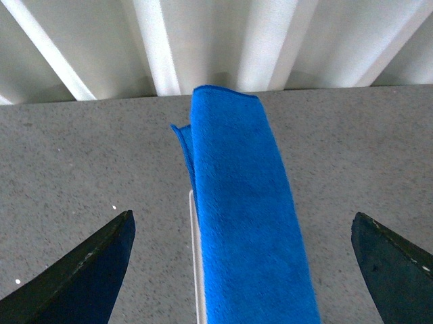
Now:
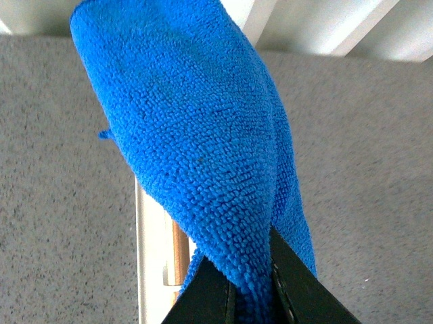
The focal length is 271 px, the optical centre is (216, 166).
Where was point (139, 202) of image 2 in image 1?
[194, 224]
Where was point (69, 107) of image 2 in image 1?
[137, 151]
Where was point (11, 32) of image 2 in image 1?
[96, 100]
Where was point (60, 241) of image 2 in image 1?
[135, 257]
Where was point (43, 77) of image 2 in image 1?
[118, 130]
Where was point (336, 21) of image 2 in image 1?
[354, 60]
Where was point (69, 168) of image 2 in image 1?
[139, 199]
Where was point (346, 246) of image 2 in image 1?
hidden
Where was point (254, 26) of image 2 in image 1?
[280, 75]
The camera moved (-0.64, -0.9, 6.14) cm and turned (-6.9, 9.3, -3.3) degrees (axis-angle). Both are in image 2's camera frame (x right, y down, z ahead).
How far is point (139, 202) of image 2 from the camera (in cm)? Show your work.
In image 1: (194, 224)
Lens distortion: small
With the camera's turn undone = (194, 224) rotated by (6.9, -9.3, 3.3) degrees = (147, 189)
Shift in y = 189 - 202 = -13 px
Pixels from centre = 189 - 166 = 23 px
Depth = (focal length * move down - pixels from centre * move ahead) / shift = (271 * (-0.9) - 23 * 6.14) / (-13) = (-243.9 - 141.22) / (-13) = -385.12 / (-13) = 29.6 cm
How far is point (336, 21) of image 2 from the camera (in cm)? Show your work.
In image 1: (354, 60)
Lens distortion: small
With the camera's turn undone = (354, 60) rotated by (6.9, -9.3, 3.3) degrees = (315, 36)
Shift in x = 315 - 336 = -21 px
Pixels from centre = 315 - 216 = 99 px
Depth = (focal length * move right - pixels from centre * move ahead) / shift = (271 * (-0.64) - 99 * 6.14) / (-21) = (-173.44 - 607.86) / (-21) = -781.3 / (-21) = 37.2 cm
